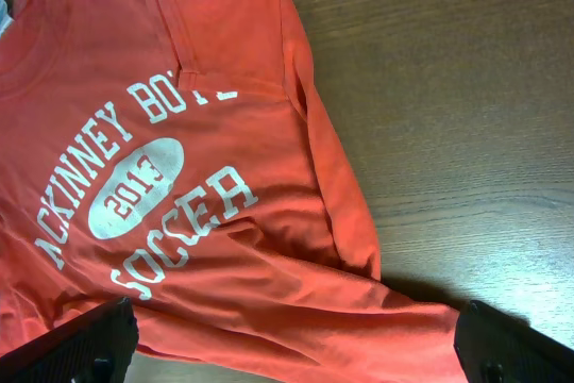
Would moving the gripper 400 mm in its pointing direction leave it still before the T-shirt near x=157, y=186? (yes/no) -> no
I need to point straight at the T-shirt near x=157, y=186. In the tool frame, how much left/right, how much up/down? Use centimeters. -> 14.2 to the left, then 7.1 down
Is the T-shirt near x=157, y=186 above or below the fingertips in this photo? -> above
